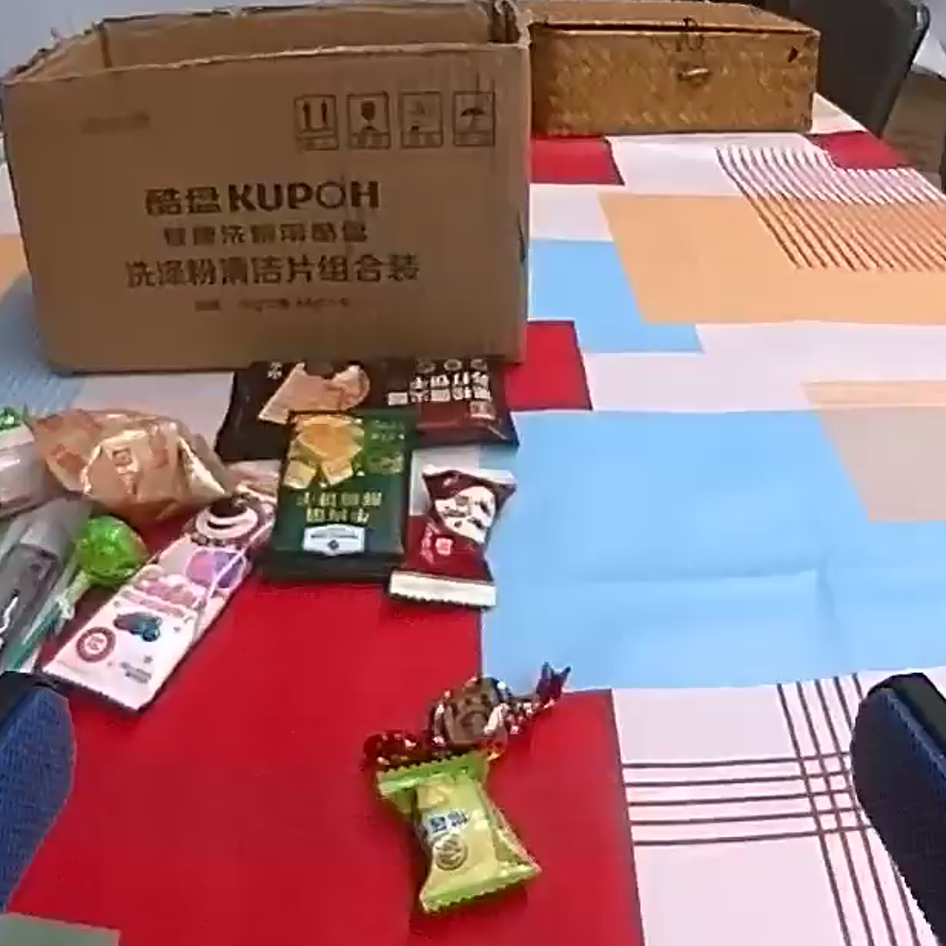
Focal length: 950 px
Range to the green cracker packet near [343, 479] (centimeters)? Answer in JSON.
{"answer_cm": 34.3}
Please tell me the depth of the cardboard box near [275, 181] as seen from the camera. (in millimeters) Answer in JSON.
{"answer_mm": 385}
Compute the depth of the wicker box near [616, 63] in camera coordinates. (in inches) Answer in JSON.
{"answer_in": 28.4}
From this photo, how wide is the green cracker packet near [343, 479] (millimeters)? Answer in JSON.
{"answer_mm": 48}
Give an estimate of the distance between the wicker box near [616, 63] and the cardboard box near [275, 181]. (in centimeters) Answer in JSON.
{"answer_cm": 43.1}
